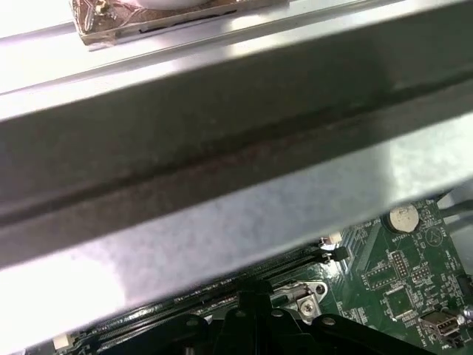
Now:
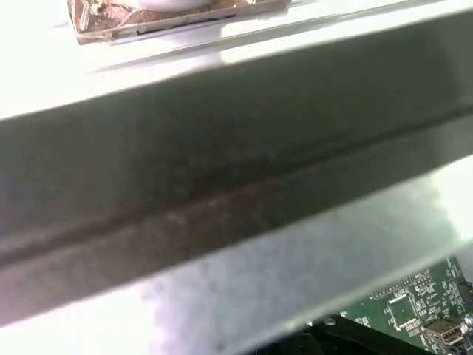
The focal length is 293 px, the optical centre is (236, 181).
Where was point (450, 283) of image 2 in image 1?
[449, 276]
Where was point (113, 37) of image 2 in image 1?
[116, 36]
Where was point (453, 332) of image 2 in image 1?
[449, 323]
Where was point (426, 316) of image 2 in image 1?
[423, 307]
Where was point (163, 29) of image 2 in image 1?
[165, 27]
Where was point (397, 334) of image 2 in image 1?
[394, 325]
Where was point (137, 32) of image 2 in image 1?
[140, 31]
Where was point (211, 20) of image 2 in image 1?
[211, 16]
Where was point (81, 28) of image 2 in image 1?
[86, 29]
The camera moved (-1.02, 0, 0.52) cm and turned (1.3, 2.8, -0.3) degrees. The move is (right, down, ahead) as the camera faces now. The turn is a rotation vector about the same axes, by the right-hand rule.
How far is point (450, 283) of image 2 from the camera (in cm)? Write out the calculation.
In image 1: (449, 276)
Lens distortion: small
Without the rotation = (449, 276) rotated by (-1.3, -2.8, 0.3) degrees = (429, 281)
Shift in x = 429 - 450 = -21 px
Pixels from centre = 429 - 236 = 193 px
Depth = (focal length × move right - pixels from centre × move ahead) / shift = (293 × (-1.02) - 193 × 0.52) / (-21) = (-298.86 - 100.36) / (-21) = -399.22 / (-21) = 19.0 cm
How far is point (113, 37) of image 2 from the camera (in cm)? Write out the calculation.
In image 1: (116, 36)
Lens distortion: small
Without the rotation = (116, 36) rotated by (-1.3, -2.8, 0.3) degrees = (101, 41)
Shift in x = 101 - 113 = -12 px
Pixels from centre = 101 - 236 = -135 px
Depth = (focal length × move right - pixels from centre × move ahead) / shift = (293 × (-1.02) - (-135) × 0.52) / (-12) = (-298.86 - (-70.2)) / (-12) = -228.66 / (-12) = 19.1 cm
